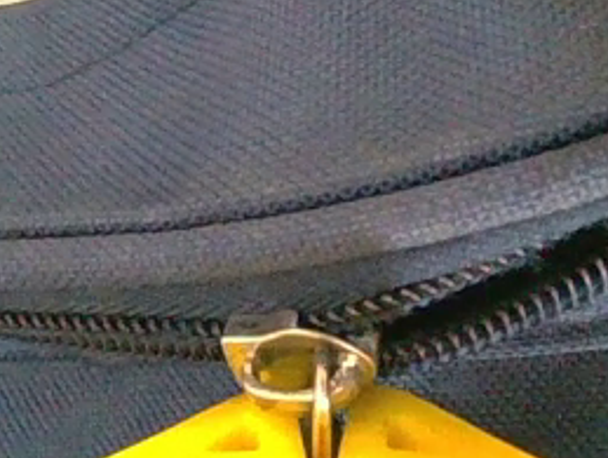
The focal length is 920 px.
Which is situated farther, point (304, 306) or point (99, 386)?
point (99, 386)

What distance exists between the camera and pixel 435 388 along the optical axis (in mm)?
106

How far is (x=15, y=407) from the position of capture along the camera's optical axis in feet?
0.413

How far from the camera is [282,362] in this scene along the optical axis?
0.285ft

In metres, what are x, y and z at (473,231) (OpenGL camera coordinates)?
(0.014, 0.000, -0.078)

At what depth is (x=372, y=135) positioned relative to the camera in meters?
0.085

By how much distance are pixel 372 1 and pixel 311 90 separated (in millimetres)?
11

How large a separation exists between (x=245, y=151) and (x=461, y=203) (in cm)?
2.3

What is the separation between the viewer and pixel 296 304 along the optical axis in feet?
0.285

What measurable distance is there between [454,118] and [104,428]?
6.4 cm

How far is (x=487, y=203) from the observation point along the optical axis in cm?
7.8

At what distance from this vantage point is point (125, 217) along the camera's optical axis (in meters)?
0.094

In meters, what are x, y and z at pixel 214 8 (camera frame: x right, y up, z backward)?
(-0.010, 0.025, -0.101)

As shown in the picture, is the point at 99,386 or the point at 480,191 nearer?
the point at 480,191

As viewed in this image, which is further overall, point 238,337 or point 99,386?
point 99,386

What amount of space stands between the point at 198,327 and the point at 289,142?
21mm

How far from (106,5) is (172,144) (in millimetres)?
26

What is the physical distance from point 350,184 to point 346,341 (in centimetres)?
1.4

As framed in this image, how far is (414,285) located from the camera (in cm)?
8.4

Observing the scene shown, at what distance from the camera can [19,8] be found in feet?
0.387

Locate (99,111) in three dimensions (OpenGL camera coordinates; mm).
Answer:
(-23, 13, -103)
